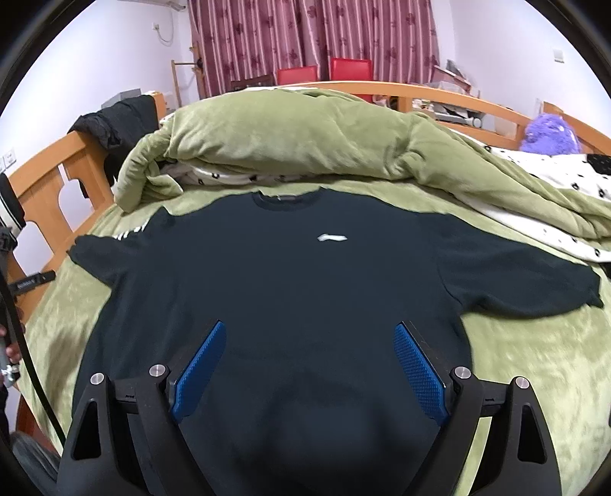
What's the camera's distance to pixel [202, 123]?
=> 503 millimetres.
Pixel [328, 206] or pixel [330, 426], which one's closer?
=> Pixel [330, 426].
How far is pixel [328, 206] away from pixel [202, 123]?
=> 415 millimetres.
